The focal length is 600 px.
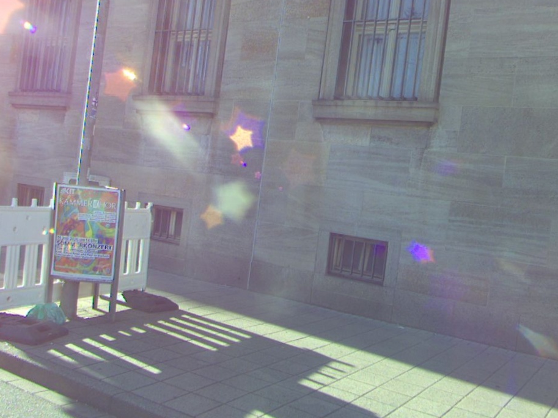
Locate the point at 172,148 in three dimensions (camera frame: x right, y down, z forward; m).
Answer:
(-1.63, -0.90, 9.35)

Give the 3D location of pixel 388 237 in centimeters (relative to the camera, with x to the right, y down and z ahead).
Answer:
(134, 34, 730)

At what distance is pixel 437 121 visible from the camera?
7.00 metres

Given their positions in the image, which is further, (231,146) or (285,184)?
(231,146)

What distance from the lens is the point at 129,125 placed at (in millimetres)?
9884

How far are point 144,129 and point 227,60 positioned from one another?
186 centimetres

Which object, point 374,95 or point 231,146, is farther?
point 231,146

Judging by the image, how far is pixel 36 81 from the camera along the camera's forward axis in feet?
37.3

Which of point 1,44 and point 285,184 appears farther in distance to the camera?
point 1,44

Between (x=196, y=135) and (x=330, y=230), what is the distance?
266 cm

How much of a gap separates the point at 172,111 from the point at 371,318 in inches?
170

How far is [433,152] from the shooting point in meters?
7.05

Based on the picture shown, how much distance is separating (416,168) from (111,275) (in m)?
3.66

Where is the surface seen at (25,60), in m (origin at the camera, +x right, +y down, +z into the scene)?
(-4.73, -2.68, 11.50)

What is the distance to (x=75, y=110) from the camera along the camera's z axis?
1064 centimetres

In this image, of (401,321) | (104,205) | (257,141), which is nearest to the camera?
(104,205)

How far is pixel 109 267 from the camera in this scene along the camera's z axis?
5.90m

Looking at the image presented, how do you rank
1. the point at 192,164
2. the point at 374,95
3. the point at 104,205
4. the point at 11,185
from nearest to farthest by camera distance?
the point at 104,205
the point at 374,95
the point at 192,164
the point at 11,185

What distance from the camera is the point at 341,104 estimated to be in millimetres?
7619

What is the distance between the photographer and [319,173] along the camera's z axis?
25.9 feet

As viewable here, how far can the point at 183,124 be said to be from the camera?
926cm

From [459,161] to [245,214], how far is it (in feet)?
10.2

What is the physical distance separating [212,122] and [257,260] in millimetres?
2097
